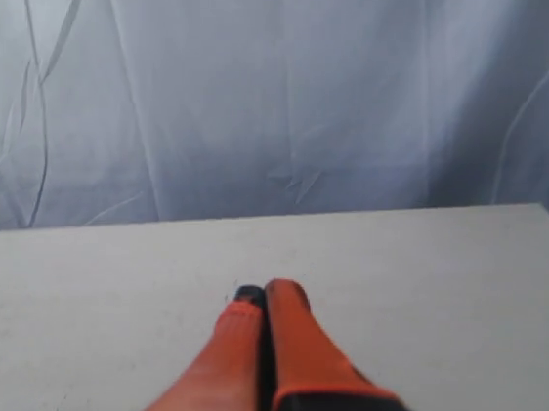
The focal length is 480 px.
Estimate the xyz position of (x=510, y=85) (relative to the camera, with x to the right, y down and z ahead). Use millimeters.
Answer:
(347, -177, 720)

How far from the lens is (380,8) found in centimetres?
67.1

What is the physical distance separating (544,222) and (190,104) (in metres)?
0.54

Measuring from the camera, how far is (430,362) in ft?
1.56

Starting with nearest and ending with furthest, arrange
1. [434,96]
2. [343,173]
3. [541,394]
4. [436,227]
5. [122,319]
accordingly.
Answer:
[541,394] < [122,319] < [436,227] < [434,96] < [343,173]

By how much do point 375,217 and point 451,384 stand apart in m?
0.29

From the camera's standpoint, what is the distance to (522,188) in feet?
2.63

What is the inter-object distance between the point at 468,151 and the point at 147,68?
0.52 metres

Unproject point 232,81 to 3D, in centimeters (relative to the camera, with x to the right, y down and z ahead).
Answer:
(-6.4, -19.0, 73.0)

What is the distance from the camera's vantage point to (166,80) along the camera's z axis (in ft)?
2.40

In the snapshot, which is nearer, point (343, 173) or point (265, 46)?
point (265, 46)

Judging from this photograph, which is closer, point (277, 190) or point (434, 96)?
point (434, 96)

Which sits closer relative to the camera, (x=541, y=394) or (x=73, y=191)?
(x=541, y=394)

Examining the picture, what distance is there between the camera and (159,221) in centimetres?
85.9

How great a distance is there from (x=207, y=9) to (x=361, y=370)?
515mm

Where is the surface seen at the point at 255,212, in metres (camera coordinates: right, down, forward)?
(-0.034, 0.012, 0.845)

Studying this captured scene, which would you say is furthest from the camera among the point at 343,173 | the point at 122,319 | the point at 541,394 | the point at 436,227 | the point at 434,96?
the point at 343,173

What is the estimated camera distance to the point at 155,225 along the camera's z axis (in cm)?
72.0

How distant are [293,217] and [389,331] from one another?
0.823 ft

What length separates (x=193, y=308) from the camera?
0.56 metres

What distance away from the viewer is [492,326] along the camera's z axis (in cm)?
51.1

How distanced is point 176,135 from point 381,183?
0.35m

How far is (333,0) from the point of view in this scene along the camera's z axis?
2.189 ft
